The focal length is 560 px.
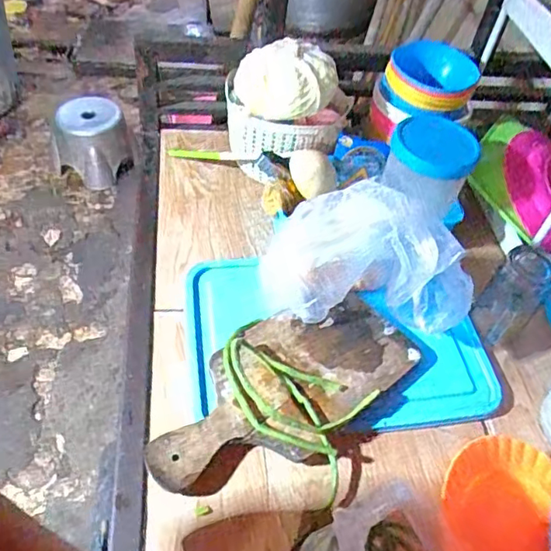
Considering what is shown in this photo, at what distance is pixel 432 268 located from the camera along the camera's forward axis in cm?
61.1

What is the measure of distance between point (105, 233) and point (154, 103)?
3.040ft

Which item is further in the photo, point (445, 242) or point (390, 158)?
point (390, 158)

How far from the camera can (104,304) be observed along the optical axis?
1634 millimetres

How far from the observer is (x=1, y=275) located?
170.5cm

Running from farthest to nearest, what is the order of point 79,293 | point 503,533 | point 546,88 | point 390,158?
point 79,293 → point 546,88 → point 390,158 → point 503,533

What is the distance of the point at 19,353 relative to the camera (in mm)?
1566

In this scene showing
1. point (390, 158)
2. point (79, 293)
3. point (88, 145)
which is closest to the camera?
point (390, 158)

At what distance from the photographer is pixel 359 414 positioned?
0.642 metres

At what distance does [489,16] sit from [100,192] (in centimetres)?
142.8

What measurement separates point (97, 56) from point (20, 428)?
1.557 metres

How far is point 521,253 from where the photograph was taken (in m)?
0.698

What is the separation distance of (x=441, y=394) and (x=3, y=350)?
1.301 metres

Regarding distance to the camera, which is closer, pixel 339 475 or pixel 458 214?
pixel 339 475

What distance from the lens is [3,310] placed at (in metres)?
1.650

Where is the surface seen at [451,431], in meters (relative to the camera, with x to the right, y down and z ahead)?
(0.208, 0.185, 0.669)

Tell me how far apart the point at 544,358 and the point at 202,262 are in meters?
0.479

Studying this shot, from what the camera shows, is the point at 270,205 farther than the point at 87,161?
No

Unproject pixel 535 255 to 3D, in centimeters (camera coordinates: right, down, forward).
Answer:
(32.2, -2.5, 70.0)

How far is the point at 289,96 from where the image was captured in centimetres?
75.4

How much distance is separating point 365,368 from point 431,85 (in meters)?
0.460

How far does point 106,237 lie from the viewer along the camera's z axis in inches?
69.73

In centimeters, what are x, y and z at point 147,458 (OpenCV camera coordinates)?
(-13.0, 18.6, 57.5)
